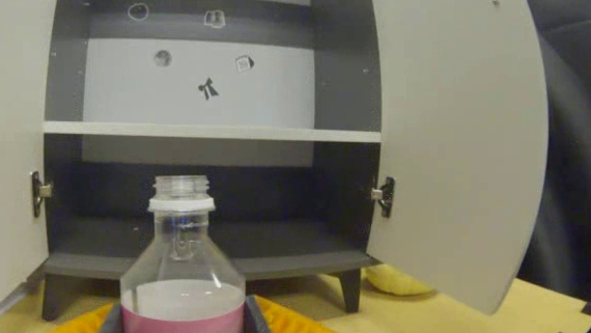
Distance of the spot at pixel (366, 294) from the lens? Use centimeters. 62 centimeters
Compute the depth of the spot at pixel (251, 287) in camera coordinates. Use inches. 24 inches
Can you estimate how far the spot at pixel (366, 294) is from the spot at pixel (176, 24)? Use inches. 30 inches
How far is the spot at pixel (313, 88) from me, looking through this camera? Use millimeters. 784 millimeters
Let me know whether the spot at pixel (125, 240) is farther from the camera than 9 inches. yes
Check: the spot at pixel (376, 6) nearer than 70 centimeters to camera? yes
